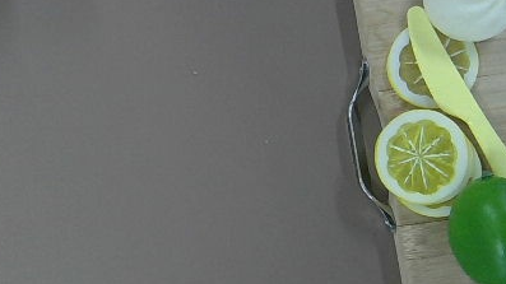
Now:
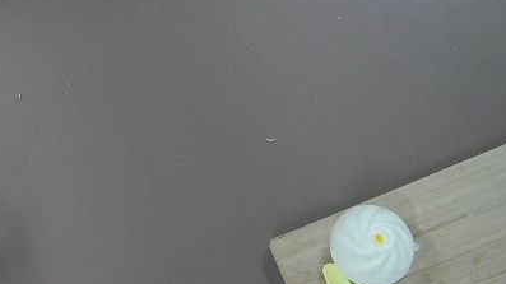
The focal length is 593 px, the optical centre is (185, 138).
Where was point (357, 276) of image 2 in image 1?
[447, 22]
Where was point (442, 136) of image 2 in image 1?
out of view
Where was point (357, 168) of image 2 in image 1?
out of view
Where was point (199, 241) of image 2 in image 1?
out of view
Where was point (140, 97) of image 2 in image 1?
out of view
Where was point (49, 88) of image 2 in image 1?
out of view
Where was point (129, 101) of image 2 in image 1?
out of view
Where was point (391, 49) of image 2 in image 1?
out of view
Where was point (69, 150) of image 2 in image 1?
out of view
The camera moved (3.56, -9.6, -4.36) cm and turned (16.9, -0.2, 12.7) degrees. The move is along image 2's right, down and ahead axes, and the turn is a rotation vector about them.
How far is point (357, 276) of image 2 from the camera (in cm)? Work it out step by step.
Match in image 1: (447, 22)
Lens distortion: small
Corrected for the turn = (447, 22) rotated by (-16.9, 0.2, -12.7) degrees = (430, 144)
Parallax in y = 144 − 276 = -132 px
Pixels from centre = 144 − 138 = 6 px
Depth = (focal length × move down − pixels from centre × move ahead) / parallax = (593 × (-9.6) − 6 × (-4.36)) / (-132) = (-5692.8 − (-26.16)) / (-132) = -5666.64 / (-132) = 42.9 cm
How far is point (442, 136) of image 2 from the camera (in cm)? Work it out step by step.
Match in image 1: out of view, so can't triangulate
Depth by eye ≈ 48.9 cm
